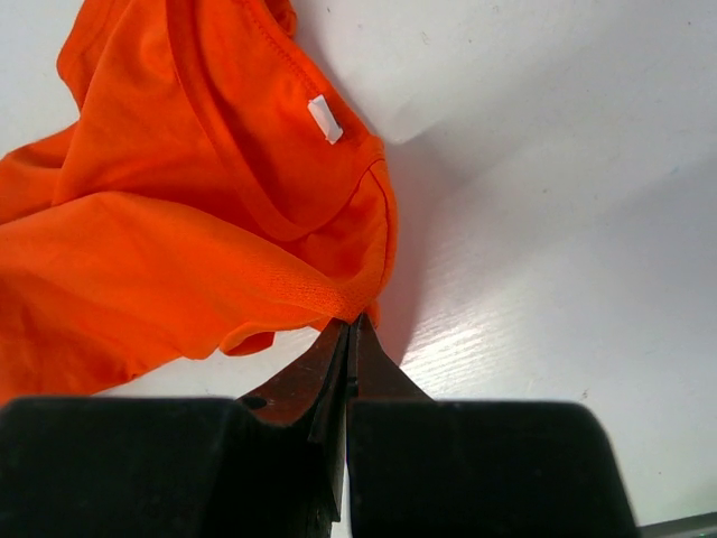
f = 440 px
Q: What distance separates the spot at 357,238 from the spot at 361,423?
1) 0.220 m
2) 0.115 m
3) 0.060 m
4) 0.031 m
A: 1
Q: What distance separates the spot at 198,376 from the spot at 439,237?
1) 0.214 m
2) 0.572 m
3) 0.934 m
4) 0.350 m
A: 1
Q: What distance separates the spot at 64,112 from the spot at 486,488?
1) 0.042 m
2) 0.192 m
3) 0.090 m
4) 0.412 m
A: 4
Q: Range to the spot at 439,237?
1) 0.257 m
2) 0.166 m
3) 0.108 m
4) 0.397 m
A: 1
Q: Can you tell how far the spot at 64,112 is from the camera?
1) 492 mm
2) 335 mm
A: 2
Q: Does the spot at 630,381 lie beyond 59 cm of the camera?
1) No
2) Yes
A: 1
